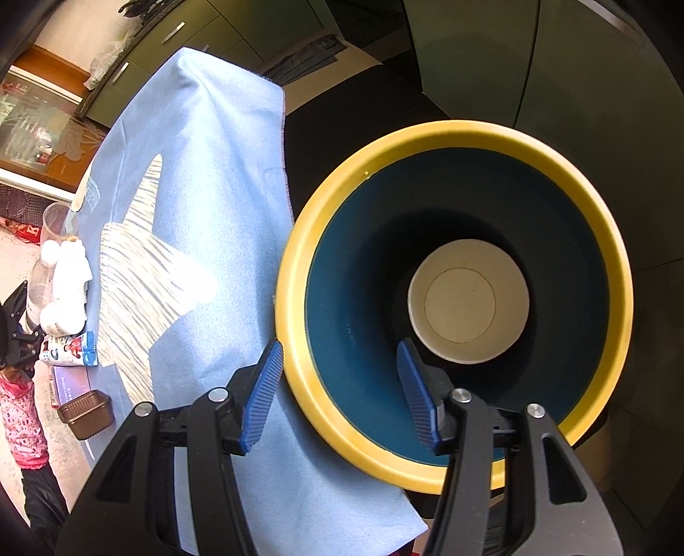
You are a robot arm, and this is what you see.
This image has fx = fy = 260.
Q1. Estimate the camera's range to the yellow-rimmed bin near column 299, row 273.
A1. 6.5 inches

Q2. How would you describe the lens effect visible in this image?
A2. Wide-angle fisheye distortion with dark corners

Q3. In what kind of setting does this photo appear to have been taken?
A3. An indoor room with cabinets

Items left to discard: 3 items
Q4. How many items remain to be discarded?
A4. There are 3 items left to discard.

Q5. How far is the point at column 253, row 172 away from the point at column 475, row 422?
A5. 10.0 inches

Q6. How far from the yellow-rimmed bin near column 299, row 273 is the point at column 168, row 459?
A6. 5.1 inches

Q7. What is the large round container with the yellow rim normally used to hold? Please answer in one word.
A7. Trash

